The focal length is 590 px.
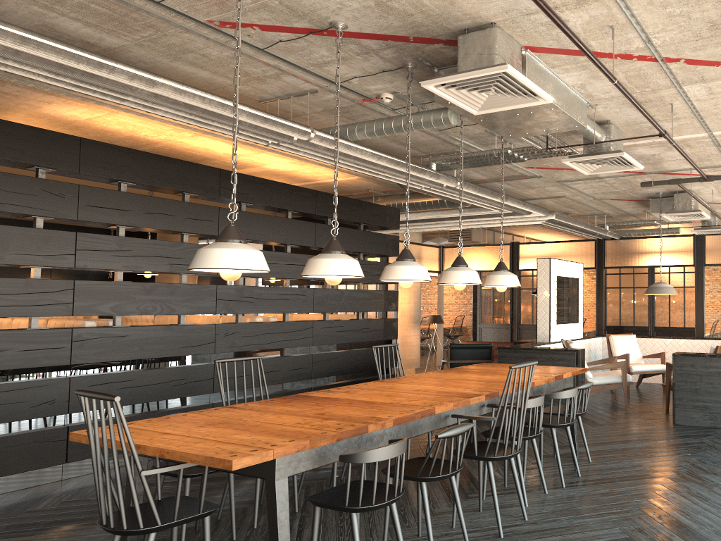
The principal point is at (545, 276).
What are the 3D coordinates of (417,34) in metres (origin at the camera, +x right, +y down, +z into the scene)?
(-0.82, -1.53, 3.70)

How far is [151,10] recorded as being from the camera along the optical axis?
11.1ft

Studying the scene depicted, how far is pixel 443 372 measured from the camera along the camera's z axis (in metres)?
5.25

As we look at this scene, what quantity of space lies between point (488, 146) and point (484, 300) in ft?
26.8

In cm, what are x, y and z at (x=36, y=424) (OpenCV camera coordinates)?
(-391, 114, 450)

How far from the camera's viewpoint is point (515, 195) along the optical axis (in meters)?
9.15

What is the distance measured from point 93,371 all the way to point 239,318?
4.68ft

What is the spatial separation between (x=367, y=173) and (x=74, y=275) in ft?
23.4

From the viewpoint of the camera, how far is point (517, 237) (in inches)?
561

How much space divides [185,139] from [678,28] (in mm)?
5165

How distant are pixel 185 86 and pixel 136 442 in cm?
233

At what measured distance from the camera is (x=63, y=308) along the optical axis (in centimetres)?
462

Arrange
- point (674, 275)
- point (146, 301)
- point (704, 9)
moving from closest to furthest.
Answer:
point (704, 9) < point (146, 301) < point (674, 275)

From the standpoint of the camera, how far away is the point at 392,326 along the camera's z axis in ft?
26.6

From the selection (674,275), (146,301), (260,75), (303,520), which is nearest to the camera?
(303,520)

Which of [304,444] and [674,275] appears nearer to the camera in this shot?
[304,444]

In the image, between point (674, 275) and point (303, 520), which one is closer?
point (303, 520)

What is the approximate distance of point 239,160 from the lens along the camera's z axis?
6949 mm

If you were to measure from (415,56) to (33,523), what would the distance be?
12.8 feet

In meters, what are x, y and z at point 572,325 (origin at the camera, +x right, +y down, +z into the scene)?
(0.44, 0.80, 9.68)

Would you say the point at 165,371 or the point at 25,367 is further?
the point at 165,371

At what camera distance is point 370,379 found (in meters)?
7.70

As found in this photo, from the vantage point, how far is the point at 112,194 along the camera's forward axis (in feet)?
16.2
